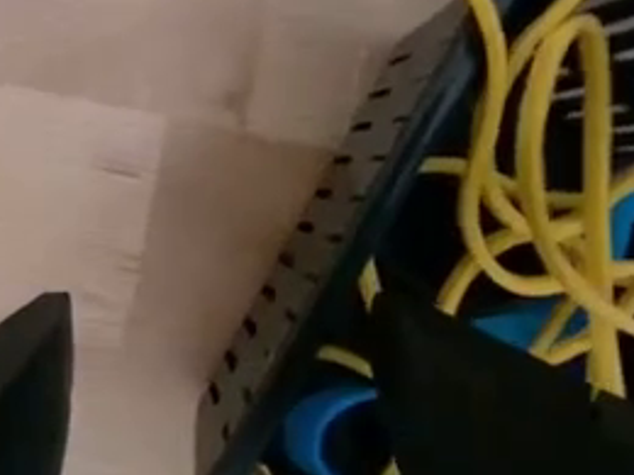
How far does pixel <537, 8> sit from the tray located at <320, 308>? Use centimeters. 5.3 cm
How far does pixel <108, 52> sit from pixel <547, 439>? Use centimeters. 10.2 cm
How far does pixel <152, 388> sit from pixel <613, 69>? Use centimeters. 10.2 cm
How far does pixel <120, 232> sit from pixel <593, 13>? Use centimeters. 8.8 cm
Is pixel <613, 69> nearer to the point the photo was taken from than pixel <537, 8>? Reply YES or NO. NO
